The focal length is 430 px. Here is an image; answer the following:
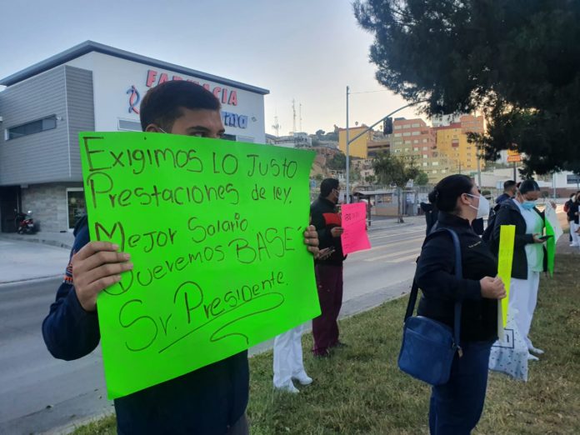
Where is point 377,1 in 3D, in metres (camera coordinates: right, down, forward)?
(1.78, -4.38, 8.73)

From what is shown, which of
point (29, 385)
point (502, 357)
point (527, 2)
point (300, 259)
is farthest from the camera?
point (527, 2)

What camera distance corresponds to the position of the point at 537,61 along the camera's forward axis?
23.9ft

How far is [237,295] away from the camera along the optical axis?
1543 mm

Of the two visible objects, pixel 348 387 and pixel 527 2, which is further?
pixel 527 2

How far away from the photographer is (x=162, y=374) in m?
1.27

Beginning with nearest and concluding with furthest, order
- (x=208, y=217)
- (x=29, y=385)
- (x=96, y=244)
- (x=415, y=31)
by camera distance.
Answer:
(x=96, y=244), (x=208, y=217), (x=29, y=385), (x=415, y=31)

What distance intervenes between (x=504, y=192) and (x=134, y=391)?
6.49m

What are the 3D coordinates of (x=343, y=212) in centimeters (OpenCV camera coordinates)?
(64, -6, 512)

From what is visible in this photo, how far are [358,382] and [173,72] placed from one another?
840 inches

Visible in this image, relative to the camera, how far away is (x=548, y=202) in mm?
5531

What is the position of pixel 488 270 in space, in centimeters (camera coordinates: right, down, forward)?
(117, 31, 254)

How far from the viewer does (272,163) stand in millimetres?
1734

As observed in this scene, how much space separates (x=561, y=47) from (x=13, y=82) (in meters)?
24.7

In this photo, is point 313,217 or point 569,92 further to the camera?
point 569,92

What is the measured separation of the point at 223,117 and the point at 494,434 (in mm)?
21550

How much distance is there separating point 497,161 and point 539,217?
27.1 ft

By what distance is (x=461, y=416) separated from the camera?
7.92 ft

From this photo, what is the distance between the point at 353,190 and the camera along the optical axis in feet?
108

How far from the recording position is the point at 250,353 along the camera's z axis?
17.0 feet

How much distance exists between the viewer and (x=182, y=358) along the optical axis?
4.36 feet

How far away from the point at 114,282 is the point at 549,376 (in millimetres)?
4314
